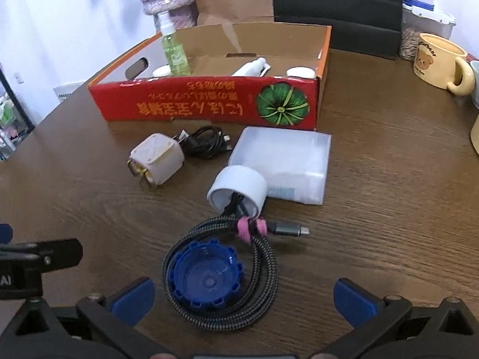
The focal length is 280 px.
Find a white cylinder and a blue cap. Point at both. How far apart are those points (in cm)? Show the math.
White cylinder: at (239, 190), depth ≈ 21.0 cm
Blue cap: at (205, 281), depth ≈ 19.7 cm
Gap in the image plane ≈ 7.2 cm
Depth gap = 21.0 - 19.7 = 1.3 cm
Straight-line distance = sqrt(gap in the image plane^2 + depth gap^2) = sqrt(7.2^2 + 1.3^2) = 7.3 cm
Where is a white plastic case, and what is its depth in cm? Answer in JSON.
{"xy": [285, 166], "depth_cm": 22.2}
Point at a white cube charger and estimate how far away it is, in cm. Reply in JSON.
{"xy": [155, 164], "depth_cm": 26.1}
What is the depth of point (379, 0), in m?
0.341
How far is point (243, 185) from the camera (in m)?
0.213
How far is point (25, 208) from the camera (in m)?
0.299
